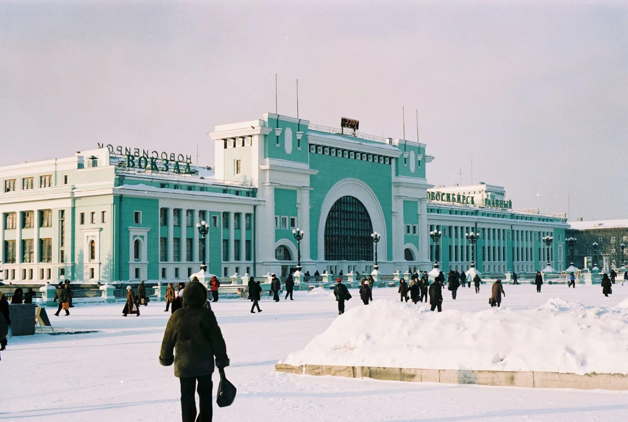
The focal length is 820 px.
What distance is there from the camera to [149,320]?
2978 centimetres

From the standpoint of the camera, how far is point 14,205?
72.9m

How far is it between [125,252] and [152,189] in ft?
19.6

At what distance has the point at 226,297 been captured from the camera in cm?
4972

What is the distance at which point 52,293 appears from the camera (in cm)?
4178

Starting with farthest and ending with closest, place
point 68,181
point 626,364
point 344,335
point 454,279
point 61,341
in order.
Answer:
1. point 68,181
2. point 454,279
3. point 61,341
4. point 344,335
5. point 626,364

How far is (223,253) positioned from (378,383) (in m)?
61.9

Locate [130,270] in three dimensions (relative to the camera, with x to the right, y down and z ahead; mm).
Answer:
(-14577, 4745, 65438)

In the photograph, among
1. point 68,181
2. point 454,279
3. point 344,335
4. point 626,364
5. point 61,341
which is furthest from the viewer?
point 68,181

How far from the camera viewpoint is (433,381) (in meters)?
13.3

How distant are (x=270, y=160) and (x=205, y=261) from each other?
479 inches

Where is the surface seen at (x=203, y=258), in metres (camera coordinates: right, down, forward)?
(-7.20, 3.14, 53.81)

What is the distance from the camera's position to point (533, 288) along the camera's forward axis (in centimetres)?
6331

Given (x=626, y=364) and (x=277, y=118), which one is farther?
(x=277, y=118)

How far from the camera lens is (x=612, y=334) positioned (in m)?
13.2

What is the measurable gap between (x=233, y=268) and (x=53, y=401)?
6296 centimetres

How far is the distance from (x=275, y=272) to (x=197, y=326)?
2668 inches

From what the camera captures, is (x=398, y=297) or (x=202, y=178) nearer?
(x=398, y=297)

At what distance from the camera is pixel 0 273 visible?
70562 mm

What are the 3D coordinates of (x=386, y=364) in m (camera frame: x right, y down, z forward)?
(1.20, 2.56, 13.70)

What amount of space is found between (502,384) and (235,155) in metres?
68.2

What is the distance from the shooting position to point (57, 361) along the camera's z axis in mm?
17188
